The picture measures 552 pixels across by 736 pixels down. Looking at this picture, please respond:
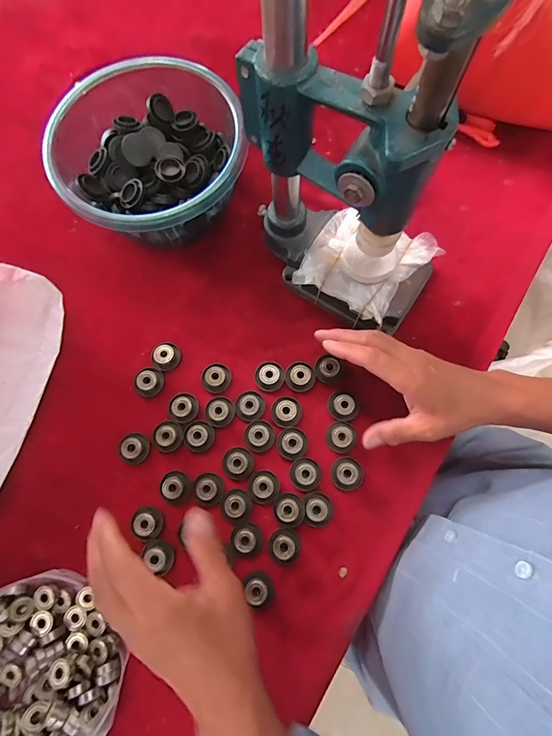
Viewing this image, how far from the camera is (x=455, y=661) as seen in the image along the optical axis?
0.233 metres

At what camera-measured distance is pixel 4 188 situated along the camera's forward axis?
484mm

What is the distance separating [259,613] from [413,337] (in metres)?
0.327

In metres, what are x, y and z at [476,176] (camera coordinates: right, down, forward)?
(0.257, -0.246, 0.453)

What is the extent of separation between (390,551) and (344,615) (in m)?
0.075

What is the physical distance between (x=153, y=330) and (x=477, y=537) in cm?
37.8

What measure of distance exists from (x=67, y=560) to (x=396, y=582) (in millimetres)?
320

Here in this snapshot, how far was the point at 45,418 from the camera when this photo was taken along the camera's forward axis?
403mm

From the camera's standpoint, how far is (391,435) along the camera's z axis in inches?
13.03

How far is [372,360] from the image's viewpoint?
1.063ft

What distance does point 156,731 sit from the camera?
328mm

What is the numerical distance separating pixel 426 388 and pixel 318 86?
0.801 ft

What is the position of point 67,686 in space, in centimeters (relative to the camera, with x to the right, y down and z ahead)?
(-18.5, 28.3, 31.5)

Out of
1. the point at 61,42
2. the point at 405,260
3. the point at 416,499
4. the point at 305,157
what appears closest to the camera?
the point at 305,157

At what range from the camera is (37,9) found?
1.774 feet

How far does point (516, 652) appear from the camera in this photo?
20.7 cm

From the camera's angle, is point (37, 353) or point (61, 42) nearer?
point (37, 353)

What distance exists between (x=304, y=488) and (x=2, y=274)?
373 mm

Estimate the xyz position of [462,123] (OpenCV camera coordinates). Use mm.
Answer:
(242, -318, 460)

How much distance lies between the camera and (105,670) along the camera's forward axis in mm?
321

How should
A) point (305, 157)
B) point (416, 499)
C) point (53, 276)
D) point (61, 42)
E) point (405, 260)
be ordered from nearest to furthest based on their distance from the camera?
point (305, 157) → point (416, 499) → point (405, 260) → point (53, 276) → point (61, 42)

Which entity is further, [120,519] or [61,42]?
[61,42]
